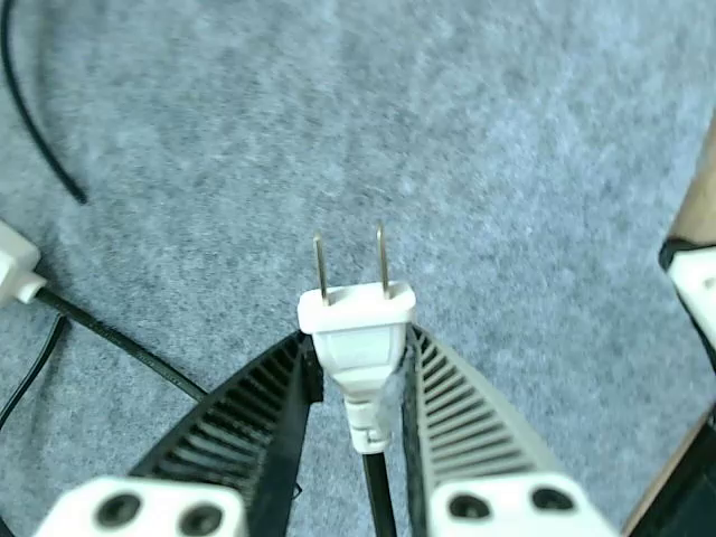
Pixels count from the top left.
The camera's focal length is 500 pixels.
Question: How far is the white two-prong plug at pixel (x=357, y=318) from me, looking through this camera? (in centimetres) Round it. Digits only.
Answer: 11

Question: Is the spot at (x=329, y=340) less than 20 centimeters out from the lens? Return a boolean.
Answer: True

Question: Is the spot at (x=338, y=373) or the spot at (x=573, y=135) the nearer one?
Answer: spot at (x=338, y=373)

